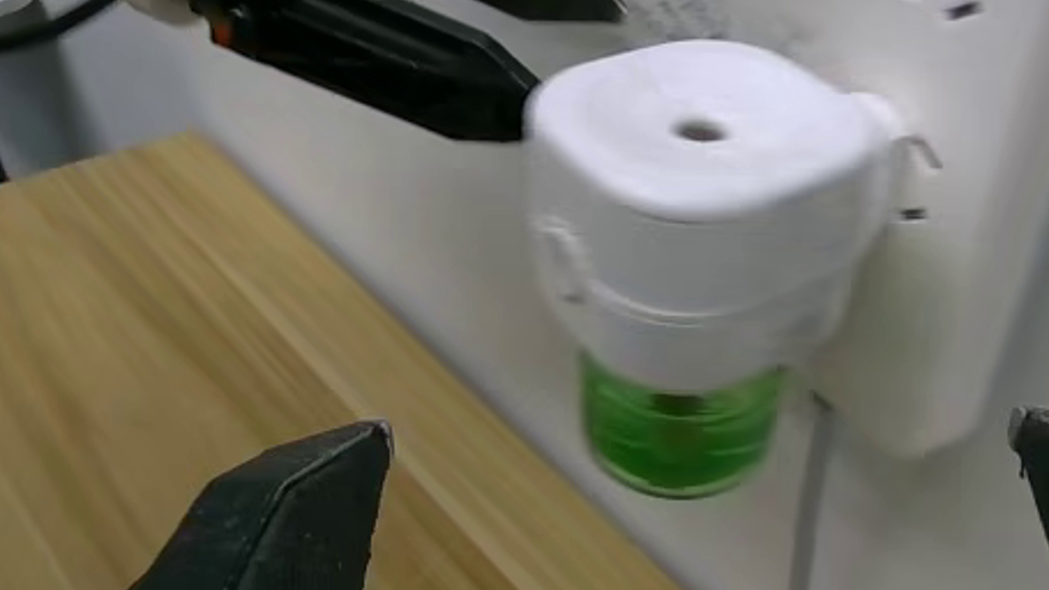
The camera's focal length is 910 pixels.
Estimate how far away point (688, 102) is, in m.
0.17
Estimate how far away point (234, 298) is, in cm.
48.8
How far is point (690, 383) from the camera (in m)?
0.17
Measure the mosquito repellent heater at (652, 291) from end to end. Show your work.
Actual size ≈ 9.2 cm
Edge pixels: (586, 442), (760, 50)
Size in the image = √((760 - 586)² + (442 - 50)²) = 429 px
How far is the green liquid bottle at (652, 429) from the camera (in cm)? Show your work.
Actual size ≈ 4.1 cm
Edge pixels: (585, 425), (771, 438)
Size in the image = √((771 - 585)² + (438 - 425)²) = 186 px
Distance from the camera = focal length × actual size / size in the image = 910 × 4.1 / 186 = 20.1 cm
